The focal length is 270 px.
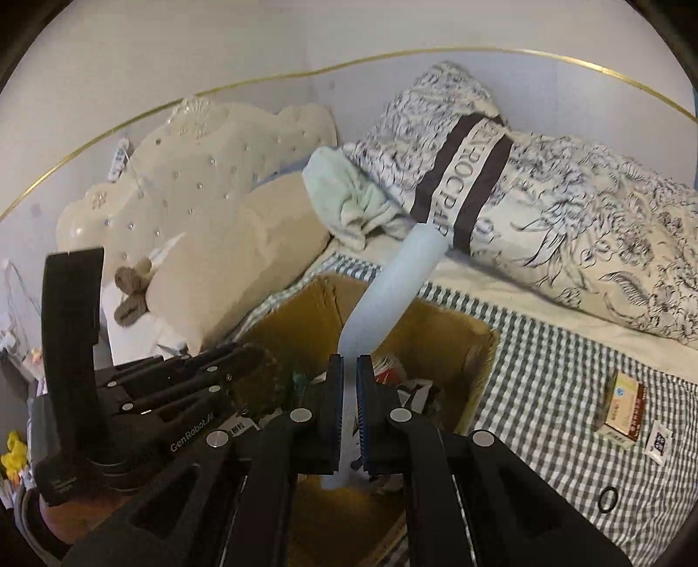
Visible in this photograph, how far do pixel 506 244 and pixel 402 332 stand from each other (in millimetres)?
263

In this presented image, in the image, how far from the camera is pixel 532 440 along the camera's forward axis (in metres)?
0.246

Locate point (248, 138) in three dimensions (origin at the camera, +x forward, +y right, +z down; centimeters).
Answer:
(108.2, -48.4, -74.3)

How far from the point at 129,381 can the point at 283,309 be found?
0.198 metres

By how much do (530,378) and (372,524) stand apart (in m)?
0.290

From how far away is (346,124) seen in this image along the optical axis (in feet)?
4.552

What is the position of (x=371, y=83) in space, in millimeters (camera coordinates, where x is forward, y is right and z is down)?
(1112, 118, -1110)

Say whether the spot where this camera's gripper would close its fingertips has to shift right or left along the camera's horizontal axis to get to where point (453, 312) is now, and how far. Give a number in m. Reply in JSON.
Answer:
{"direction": "right", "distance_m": 0.100}

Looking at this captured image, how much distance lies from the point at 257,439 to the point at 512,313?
45.9cm

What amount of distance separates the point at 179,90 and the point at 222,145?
1.311ft

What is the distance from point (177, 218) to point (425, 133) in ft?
3.293

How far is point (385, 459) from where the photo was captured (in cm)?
6.5

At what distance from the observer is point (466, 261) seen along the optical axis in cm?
55.7

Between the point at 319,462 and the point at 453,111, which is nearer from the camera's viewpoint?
the point at 319,462

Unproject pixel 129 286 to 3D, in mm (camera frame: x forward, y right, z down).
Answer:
(527, -566, -16)

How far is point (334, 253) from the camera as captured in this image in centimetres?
62.1

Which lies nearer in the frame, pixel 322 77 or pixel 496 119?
pixel 496 119

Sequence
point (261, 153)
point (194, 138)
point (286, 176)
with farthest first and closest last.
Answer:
point (261, 153), point (194, 138), point (286, 176)

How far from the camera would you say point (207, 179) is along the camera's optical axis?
100.6 cm

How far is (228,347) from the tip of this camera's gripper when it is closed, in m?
0.111

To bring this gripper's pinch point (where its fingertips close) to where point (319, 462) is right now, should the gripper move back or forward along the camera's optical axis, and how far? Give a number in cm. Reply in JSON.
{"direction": "back", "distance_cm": 6.3}

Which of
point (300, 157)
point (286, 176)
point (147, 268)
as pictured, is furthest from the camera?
point (300, 157)

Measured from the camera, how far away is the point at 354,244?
2.116 feet

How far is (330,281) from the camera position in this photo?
33.7cm

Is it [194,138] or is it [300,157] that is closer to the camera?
[194,138]

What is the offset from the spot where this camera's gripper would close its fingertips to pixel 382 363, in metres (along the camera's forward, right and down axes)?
(0.191, 0.040, 0.050)

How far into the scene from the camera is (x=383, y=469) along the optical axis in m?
0.065
